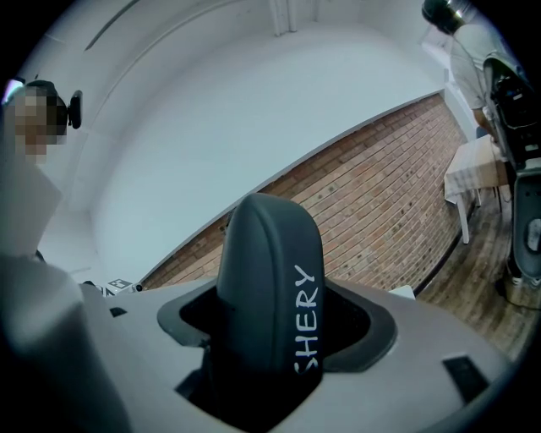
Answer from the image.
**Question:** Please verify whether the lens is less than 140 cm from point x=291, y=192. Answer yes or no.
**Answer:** Yes.

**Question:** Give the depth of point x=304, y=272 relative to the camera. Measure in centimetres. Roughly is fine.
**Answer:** Approximately 7 cm.

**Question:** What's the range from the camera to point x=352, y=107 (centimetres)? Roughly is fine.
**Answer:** Approximately 57 cm.

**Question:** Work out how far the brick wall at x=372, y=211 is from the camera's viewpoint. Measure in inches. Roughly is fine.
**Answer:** Approximately 27 in.

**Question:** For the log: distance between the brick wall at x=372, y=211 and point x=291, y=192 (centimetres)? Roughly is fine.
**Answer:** Approximately 54 cm.

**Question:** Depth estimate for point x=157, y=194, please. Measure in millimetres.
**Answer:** Approximately 747 mm.

